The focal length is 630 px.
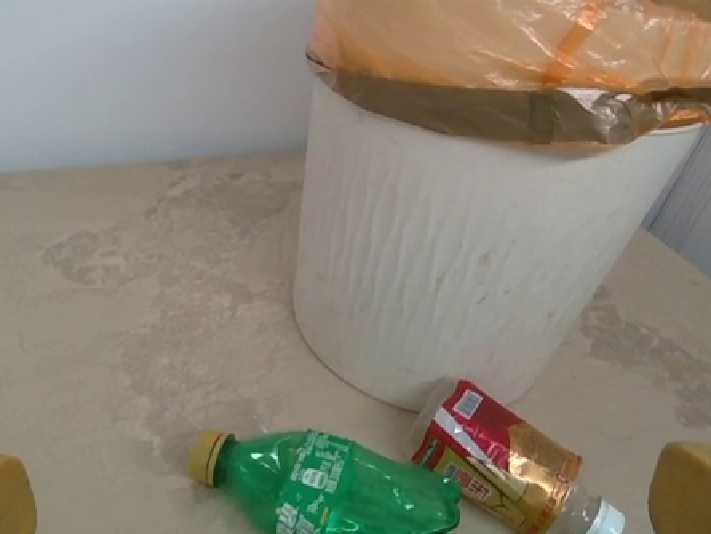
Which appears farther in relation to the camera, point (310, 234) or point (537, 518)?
point (310, 234)

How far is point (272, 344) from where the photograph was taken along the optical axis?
1.595 ft

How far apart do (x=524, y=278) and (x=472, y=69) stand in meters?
0.136

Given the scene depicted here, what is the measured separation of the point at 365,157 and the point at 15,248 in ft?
1.090

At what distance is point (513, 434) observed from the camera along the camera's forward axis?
0.387 meters

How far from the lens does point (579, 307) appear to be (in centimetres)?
43.3

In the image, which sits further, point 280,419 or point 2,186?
point 2,186

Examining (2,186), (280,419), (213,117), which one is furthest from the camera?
(213,117)

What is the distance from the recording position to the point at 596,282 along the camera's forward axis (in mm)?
421

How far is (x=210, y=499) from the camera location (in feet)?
1.231

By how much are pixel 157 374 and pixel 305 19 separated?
0.421 m

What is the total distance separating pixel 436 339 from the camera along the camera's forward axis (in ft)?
1.345

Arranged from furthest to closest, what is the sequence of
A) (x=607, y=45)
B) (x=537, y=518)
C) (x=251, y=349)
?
(x=251, y=349)
(x=537, y=518)
(x=607, y=45)

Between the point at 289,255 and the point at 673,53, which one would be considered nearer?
the point at 673,53

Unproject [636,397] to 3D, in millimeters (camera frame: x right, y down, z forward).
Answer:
(232, 107, 524)

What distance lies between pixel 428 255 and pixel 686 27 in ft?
0.560

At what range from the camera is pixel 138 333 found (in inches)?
18.35

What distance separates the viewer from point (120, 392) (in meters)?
0.421

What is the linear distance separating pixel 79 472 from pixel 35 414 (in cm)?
5.4

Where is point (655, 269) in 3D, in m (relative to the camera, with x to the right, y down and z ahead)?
(0.330, 0.002, 0.695)

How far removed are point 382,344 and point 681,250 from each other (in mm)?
552

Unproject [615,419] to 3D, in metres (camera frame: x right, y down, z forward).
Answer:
(0.204, 0.120, 0.499)

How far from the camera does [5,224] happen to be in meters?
0.531
